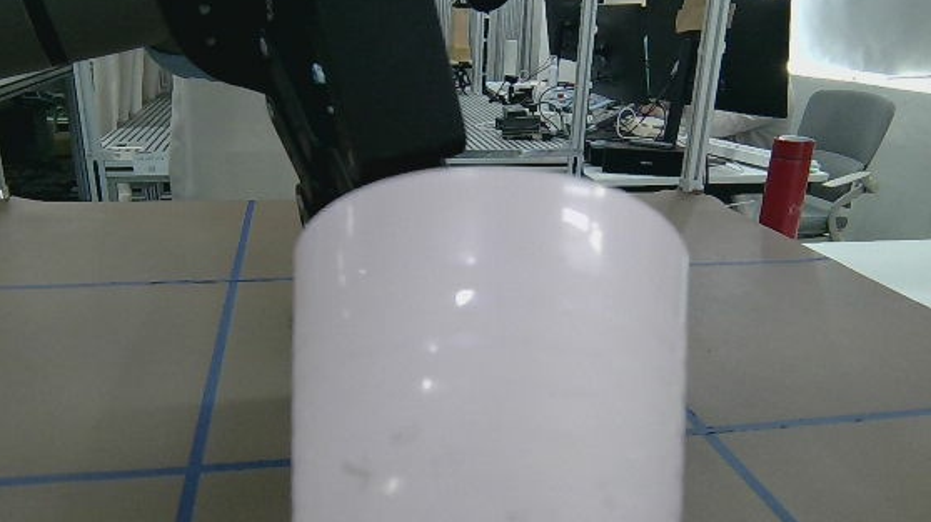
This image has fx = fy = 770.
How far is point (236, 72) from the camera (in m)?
0.264
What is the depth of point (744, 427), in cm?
63.2
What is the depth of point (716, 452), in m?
0.595
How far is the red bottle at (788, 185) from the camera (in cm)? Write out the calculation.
Real size ≈ 6.3 cm
Edge pixels: (767, 181), (806, 189)
Size in pixels = √((806 - 767)² + (189 - 181)²) = 40 px
Distance from the camera = focal length · real size / size in pixels = 770 · 6.3 / 40 = 121.3 cm
